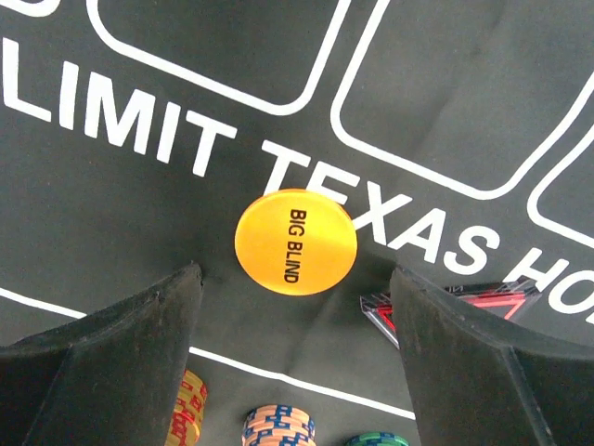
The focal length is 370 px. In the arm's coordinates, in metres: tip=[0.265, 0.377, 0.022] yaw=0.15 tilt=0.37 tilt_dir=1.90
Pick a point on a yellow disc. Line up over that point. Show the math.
Yellow disc: at (295, 236)
Where the gripper would land: (293, 274)
Offset right in the image ≈ 0.001 m
Offset up in the image ≈ 0.018 m
Image right, in the arm's axes = (cos(yaw), sin(yaw)) = (cos(0.15), sin(0.15)) = (0.989, 0.149)
Image up, in the arm's axes = (-sin(yaw), cos(yaw)) = (-0.149, 0.989)
Move = offset right × image right + offset up × image up = 0.001 × (0.989, 0.149) + 0.018 × (-0.149, 0.989) = (-0.002, 0.018) m
New position = tip + move = (0.265, 0.377) + (-0.002, 0.018) = (0.263, 0.395) m
Distance to move = √((-0.002)² + 0.018²) = 0.018 m
Lined up already (within 0.02 m)? 0.018 < 0.02, so yes
